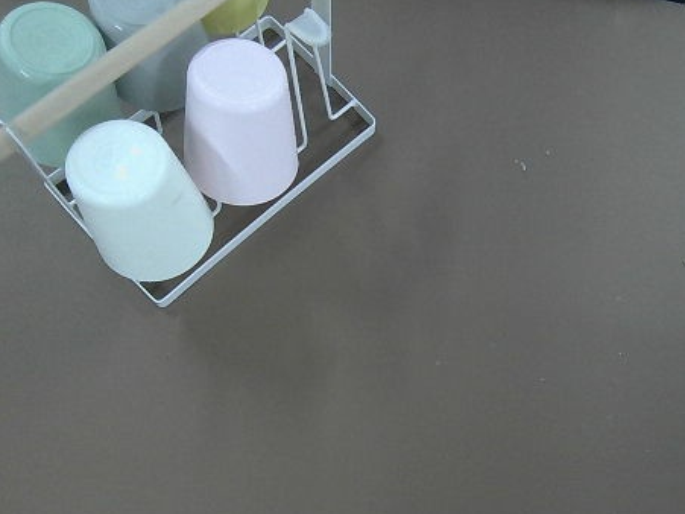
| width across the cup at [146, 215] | 65 mm |
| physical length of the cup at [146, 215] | 102 mm |
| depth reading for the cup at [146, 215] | 404 mm |
